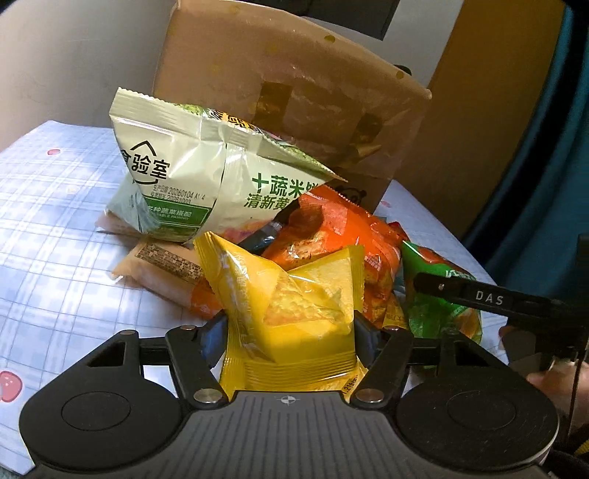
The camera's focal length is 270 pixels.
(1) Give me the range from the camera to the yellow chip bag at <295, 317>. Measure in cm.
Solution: I'd estimate 11.4 cm.
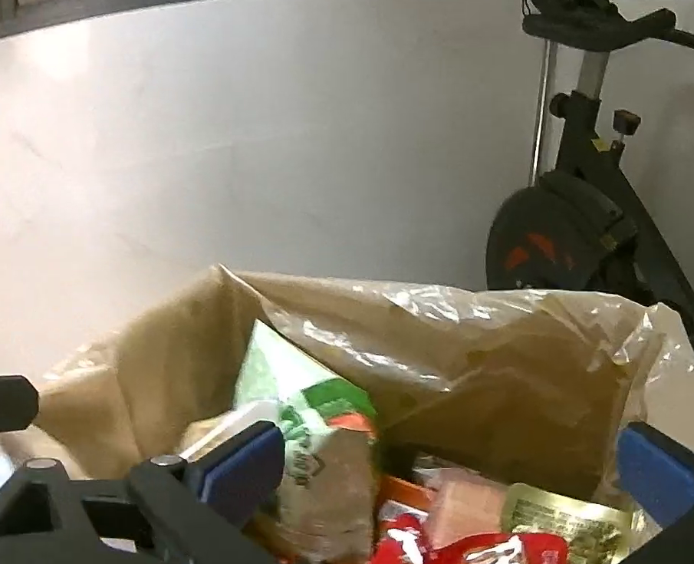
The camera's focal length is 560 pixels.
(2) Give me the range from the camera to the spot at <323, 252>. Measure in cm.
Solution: I'd estimate 134.8 cm.
